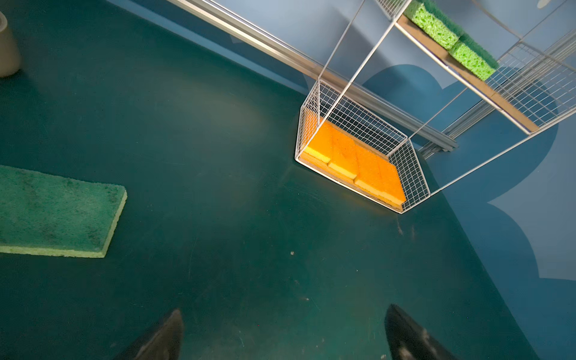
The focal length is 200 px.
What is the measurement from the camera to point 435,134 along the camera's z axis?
0.659 metres

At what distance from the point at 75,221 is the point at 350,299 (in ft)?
1.099

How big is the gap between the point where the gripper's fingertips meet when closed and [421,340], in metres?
0.054

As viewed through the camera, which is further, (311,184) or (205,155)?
(311,184)

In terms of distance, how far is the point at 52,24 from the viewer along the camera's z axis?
295 millimetres

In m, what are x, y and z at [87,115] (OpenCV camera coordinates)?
(-0.250, -0.088, 0.254)

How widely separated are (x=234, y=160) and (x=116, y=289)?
0.660 feet

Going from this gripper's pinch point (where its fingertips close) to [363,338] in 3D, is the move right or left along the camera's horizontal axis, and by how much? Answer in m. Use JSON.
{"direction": "right", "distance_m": 0.107}

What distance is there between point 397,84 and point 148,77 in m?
0.602

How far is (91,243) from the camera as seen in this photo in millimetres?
184

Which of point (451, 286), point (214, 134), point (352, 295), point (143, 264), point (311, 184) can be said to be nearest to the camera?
point (143, 264)

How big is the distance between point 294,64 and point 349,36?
0.491 feet

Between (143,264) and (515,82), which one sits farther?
(515,82)

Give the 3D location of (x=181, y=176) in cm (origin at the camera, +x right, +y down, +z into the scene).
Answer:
(-13.9, -1.6, 26.9)

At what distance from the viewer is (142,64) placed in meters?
0.333

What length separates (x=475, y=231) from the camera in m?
0.577

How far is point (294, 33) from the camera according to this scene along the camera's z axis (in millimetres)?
463

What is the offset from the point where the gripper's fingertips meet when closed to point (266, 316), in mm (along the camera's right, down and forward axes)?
(-22, 88, 140)

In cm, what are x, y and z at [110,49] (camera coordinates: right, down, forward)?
(-27.7, -20.9, 32.0)

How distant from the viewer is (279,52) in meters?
0.452

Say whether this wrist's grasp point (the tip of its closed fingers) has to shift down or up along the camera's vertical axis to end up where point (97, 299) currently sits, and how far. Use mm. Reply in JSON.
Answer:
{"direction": "down", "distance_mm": 42}

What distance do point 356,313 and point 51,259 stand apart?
0.348m

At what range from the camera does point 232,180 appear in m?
0.302

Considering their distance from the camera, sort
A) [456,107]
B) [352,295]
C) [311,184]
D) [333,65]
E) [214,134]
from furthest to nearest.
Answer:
[456,107] → [333,65] → [311,184] → [214,134] → [352,295]

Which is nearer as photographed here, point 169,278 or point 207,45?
point 169,278

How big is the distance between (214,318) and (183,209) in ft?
0.399

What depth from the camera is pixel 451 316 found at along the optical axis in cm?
37.4
